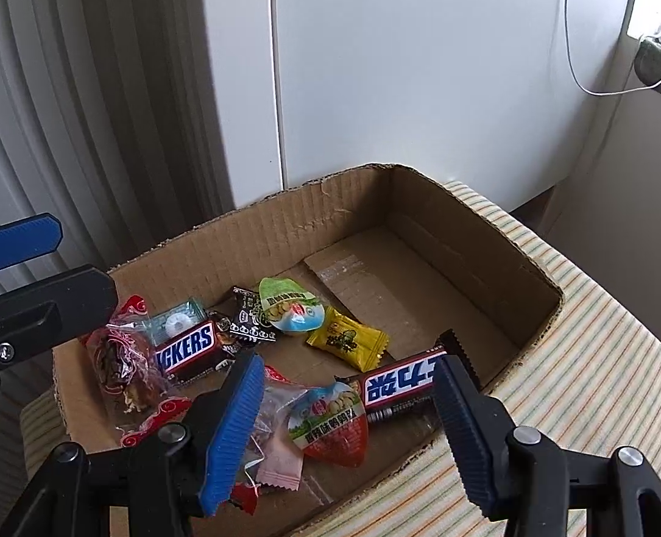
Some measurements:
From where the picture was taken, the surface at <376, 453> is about 7.2 in away.
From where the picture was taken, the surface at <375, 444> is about 7.3 in away.
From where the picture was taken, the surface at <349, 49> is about 8.2 in away.
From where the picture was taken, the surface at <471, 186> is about 16.3 in away.
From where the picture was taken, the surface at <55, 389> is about 5.5 in away.
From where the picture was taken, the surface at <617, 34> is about 15.0 in away.
